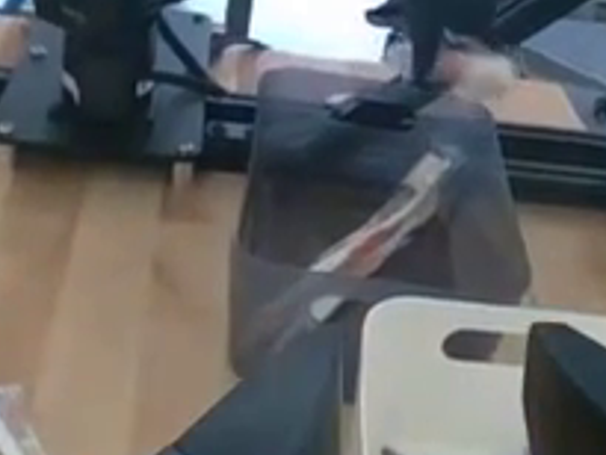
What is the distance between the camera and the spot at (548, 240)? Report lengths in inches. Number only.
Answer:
23.9
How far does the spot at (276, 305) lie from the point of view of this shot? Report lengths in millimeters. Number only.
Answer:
447
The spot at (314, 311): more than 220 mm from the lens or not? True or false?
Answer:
true
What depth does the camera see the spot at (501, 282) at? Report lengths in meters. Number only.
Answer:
0.459
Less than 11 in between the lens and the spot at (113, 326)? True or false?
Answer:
false
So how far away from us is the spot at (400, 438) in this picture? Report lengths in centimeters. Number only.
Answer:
43.1
